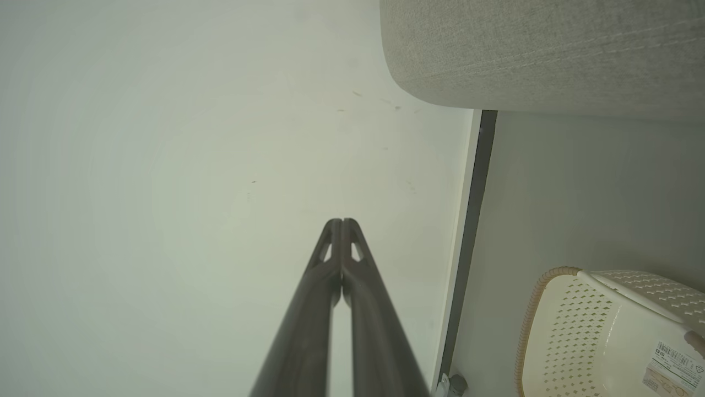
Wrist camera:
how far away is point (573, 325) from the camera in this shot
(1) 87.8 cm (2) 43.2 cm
2
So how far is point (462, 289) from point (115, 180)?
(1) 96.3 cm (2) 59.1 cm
1
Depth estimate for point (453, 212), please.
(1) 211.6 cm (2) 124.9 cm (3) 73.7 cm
3
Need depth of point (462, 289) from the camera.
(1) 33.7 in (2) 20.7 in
1
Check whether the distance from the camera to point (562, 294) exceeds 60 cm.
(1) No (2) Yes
1
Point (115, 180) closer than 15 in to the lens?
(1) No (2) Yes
1
